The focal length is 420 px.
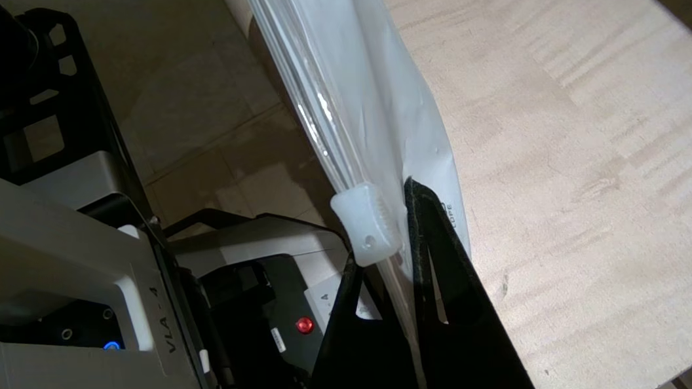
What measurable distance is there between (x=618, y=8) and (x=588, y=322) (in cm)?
18.3

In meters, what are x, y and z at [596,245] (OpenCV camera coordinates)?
(0.122, 0.025, 0.197)

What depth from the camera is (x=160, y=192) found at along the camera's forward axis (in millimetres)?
1165

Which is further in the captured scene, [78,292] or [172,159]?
[172,159]

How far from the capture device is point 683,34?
22.9cm

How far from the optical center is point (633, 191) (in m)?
0.203

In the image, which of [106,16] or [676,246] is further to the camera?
[106,16]

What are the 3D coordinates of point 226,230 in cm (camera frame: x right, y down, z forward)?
(-22.6, 6.9, 80.9)

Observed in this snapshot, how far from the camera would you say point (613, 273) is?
192 mm

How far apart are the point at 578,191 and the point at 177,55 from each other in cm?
134.9

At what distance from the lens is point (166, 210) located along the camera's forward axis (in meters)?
1.143

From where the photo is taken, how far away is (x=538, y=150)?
21.8cm

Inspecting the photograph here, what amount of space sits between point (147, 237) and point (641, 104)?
40.6cm

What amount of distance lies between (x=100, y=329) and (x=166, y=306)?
6.9 cm

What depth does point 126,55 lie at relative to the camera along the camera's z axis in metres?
1.365

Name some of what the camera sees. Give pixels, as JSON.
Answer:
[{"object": "bag", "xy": [362, 100]}]

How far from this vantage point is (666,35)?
0.230 m

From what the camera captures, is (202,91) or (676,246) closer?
(676,246)
